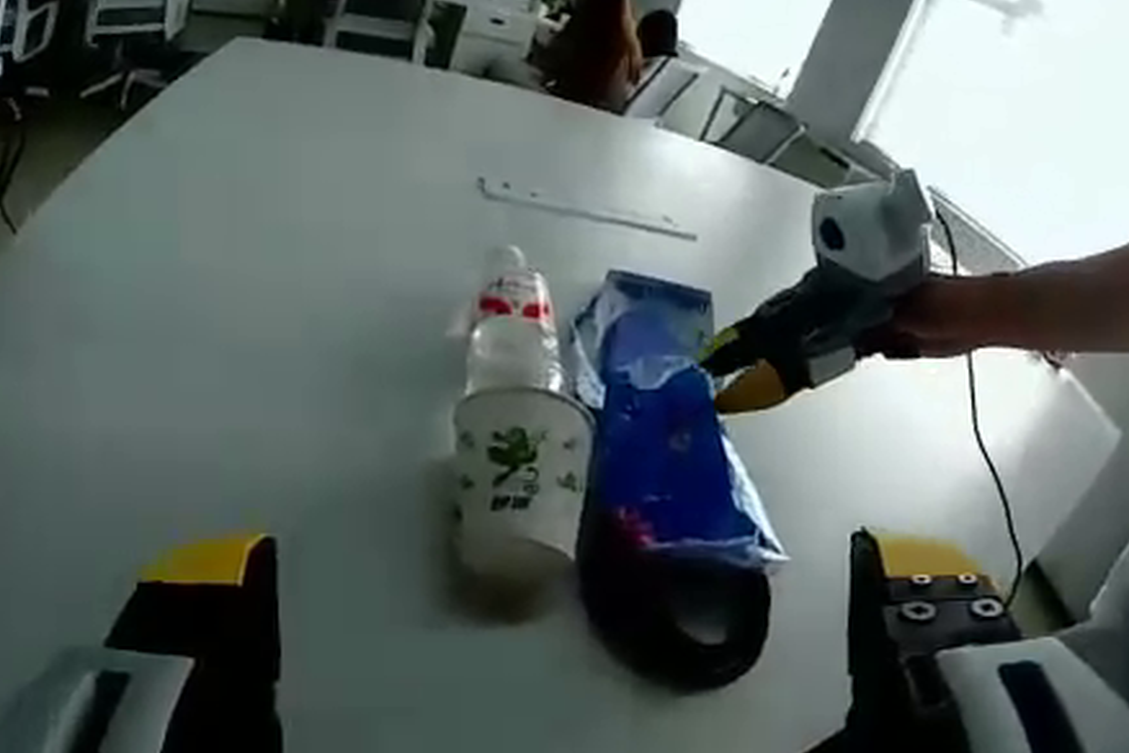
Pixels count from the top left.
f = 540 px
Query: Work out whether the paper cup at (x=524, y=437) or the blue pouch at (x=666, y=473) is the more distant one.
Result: The blue pouch
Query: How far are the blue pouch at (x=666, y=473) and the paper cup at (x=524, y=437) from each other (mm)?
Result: 89 millimeters
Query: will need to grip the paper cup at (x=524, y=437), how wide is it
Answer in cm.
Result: 5.7 centimeters
